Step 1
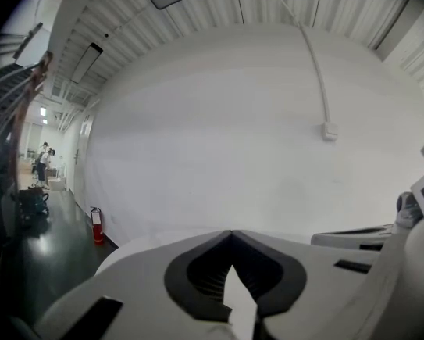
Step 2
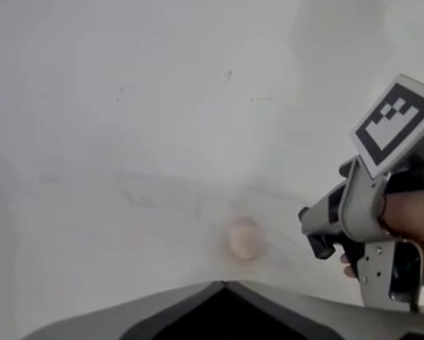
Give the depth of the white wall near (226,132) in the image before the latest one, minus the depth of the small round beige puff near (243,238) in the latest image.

0.431 metres

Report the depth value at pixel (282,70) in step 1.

about 0.568 metres

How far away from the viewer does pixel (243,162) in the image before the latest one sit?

about 0.616 metres

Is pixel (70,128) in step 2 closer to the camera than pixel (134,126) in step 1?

yep

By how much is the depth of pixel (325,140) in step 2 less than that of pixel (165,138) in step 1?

0.446 metres

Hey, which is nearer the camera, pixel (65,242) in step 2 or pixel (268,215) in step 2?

pixel (65,242) in step 2

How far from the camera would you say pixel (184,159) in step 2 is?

about 0.435 metres

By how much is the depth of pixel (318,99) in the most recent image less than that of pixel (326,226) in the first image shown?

0.063 metres

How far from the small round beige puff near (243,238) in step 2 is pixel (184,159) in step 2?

about 0.250 metres

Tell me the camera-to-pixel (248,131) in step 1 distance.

about 0.622 metres

